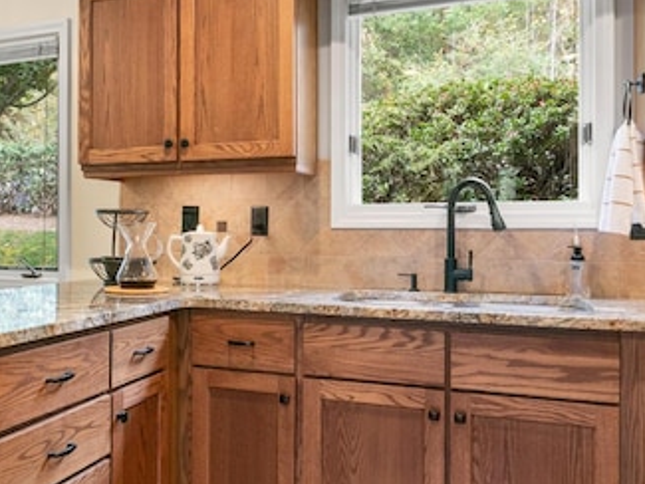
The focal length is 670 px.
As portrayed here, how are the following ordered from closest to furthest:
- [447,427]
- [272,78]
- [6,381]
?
[6,381] < [447,427] < [272,78]

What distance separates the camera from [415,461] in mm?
2092

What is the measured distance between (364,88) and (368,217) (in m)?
0.55

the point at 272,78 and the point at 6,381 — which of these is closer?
the point at 6,381

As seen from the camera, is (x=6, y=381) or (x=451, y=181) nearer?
(x=6, y=381)

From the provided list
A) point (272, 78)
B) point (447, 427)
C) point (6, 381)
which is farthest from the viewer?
point (272, 78)

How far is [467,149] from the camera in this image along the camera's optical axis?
2.77 metres

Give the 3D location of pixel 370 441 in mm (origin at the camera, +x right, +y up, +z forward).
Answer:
(137, -617, 2130)

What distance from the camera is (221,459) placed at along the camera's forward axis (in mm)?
2251

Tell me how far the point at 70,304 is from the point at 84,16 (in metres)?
1.46

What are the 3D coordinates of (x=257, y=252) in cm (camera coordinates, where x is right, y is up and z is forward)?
(-29, -5, 289)

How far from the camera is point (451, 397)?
81.3 inches

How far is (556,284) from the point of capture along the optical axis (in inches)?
103

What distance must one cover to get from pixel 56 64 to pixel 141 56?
98 cm

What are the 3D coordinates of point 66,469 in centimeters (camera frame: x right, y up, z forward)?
(-67, -59, 168)

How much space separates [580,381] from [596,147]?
3.25 ft

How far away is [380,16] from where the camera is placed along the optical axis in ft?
9.40

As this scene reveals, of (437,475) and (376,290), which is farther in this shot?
(376,290)

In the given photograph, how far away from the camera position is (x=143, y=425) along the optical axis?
207 cm

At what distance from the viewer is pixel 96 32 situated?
2.78m

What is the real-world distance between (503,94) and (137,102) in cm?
146

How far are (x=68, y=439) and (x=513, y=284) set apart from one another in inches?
67.3

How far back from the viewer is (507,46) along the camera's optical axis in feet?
9.01
